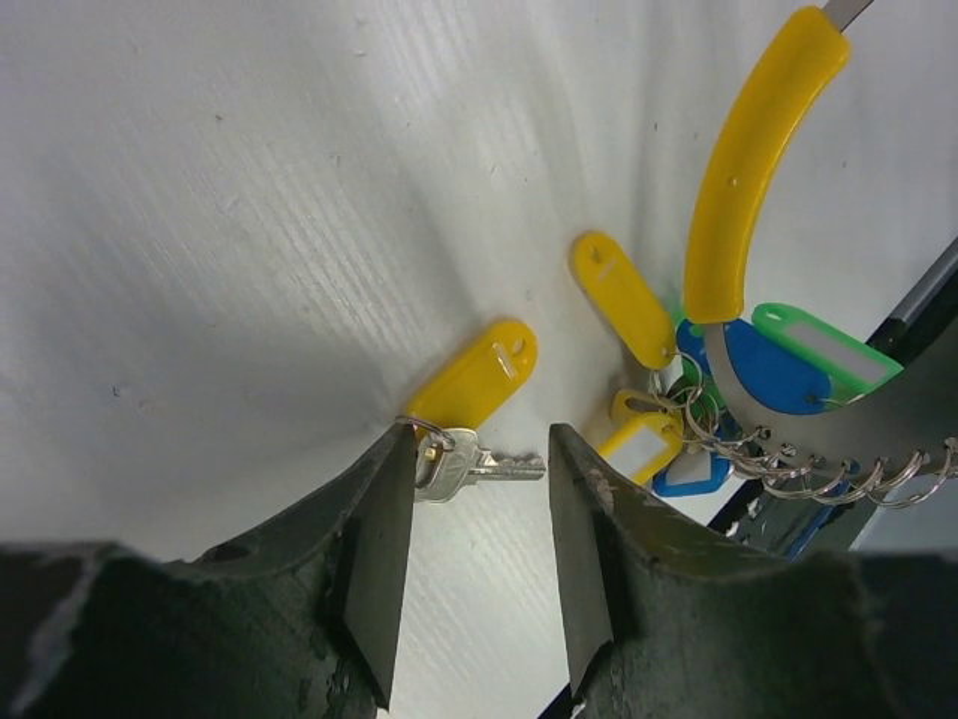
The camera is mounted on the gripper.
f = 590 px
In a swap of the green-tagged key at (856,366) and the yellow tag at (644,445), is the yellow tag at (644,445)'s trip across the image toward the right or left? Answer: right
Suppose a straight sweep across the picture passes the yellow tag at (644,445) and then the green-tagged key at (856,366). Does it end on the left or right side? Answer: right
